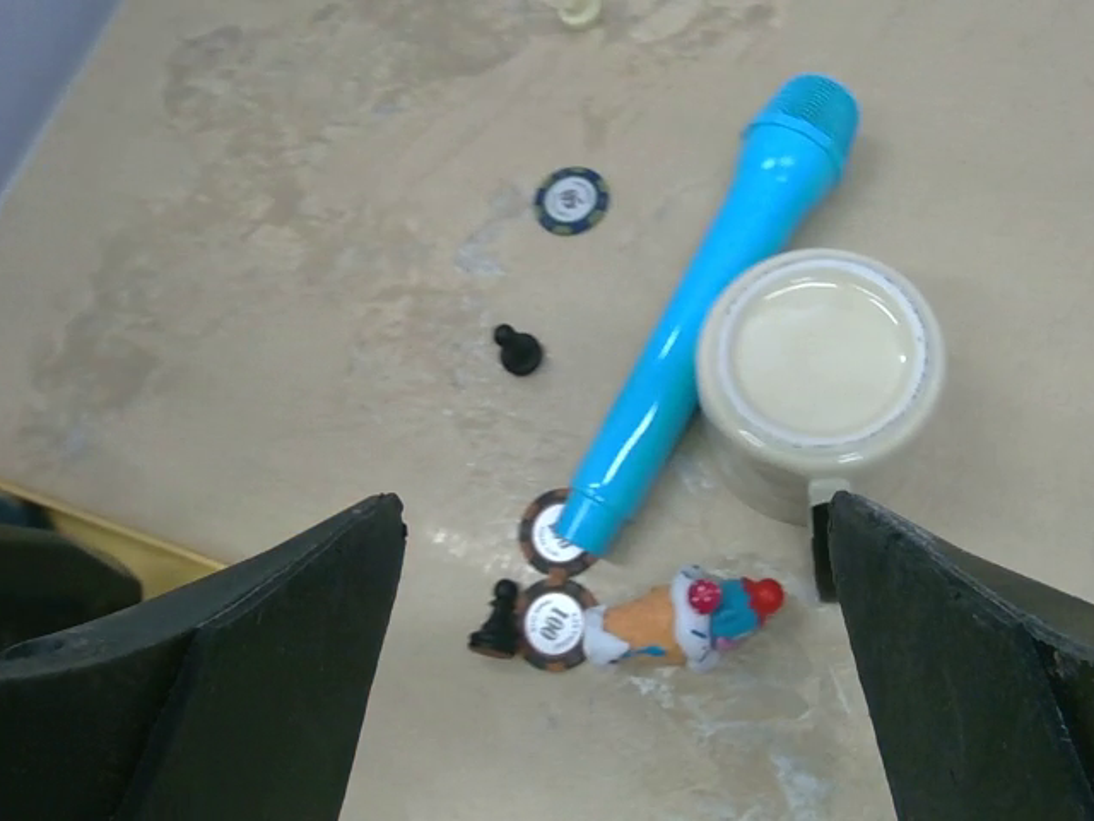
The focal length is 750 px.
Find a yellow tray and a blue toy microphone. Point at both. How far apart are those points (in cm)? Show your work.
Yellow tray: at (163, 563), depth ≈ 37.2 cm
Blue toy microphone: at (802, 129), depth ≈ 31.9 cm
Difference across the image ≈ 36.7 cm
Depth difference = 37.2 − 31.9 = 5.3 cm
Straight-line distance = √(difference across the image² + depth difference²) = √(36.7² + 5.3²) = 37.1 cm
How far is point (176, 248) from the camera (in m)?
0.436
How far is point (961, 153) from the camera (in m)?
0.350
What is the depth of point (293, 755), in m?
0.099
